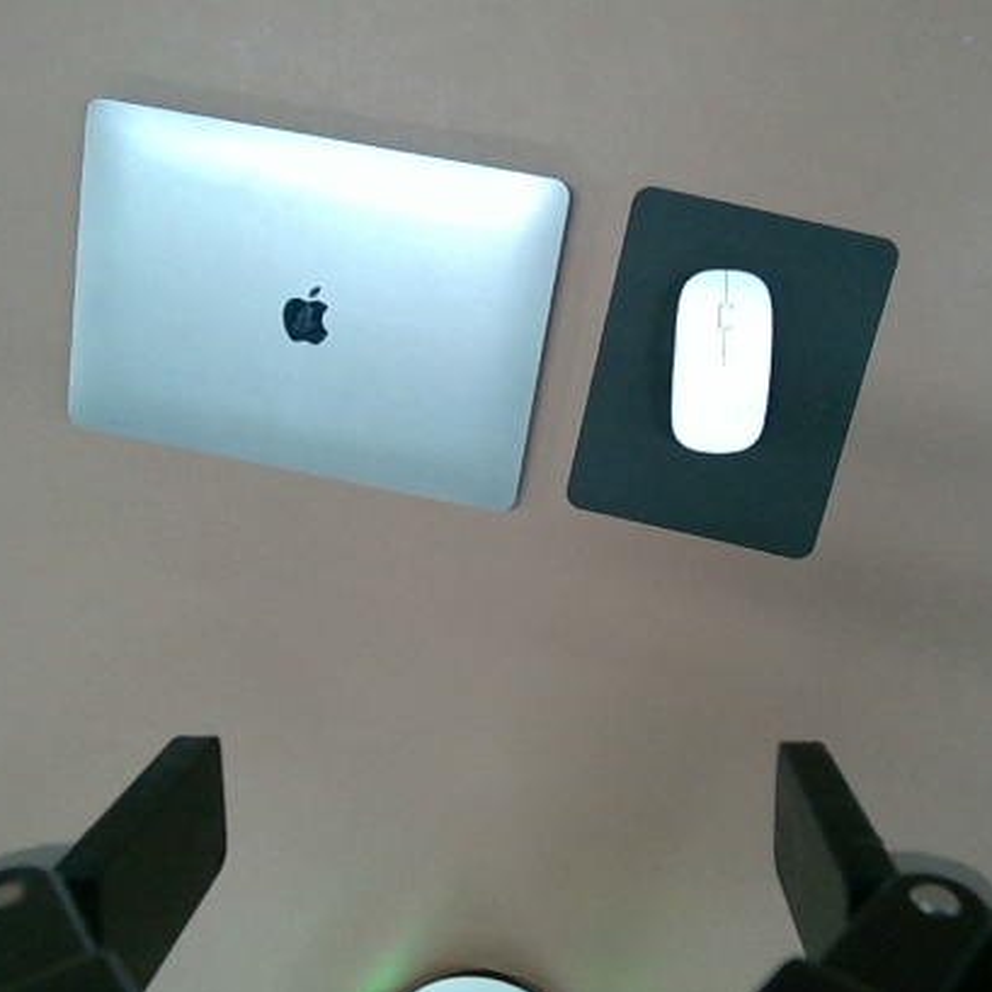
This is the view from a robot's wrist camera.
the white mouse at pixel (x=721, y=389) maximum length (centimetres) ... 11.0
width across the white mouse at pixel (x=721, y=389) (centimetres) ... 5.6
